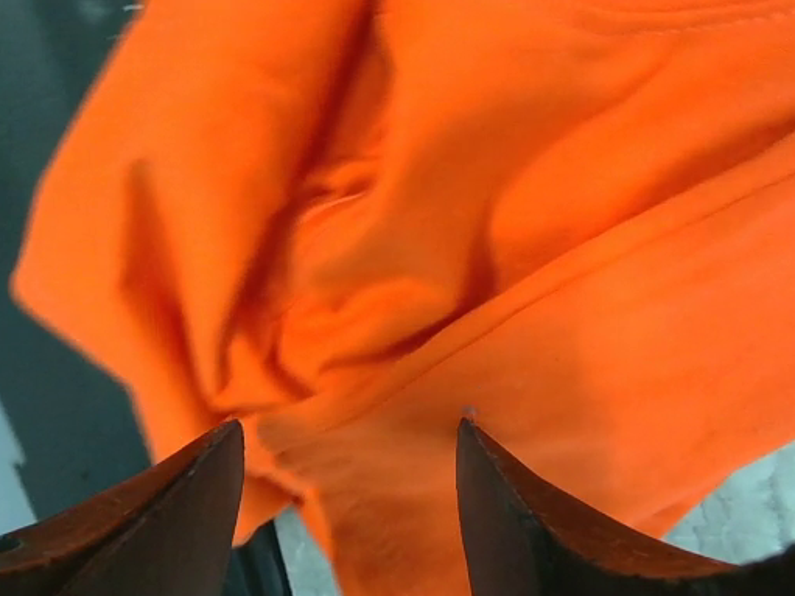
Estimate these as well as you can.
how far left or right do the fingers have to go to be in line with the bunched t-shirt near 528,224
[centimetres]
4.1 centimetres right.
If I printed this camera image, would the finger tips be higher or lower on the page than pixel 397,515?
Higher.
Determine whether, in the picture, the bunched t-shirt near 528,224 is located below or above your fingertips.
Above.
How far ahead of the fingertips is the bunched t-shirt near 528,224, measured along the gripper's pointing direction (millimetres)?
Approximately 31 millimetres.
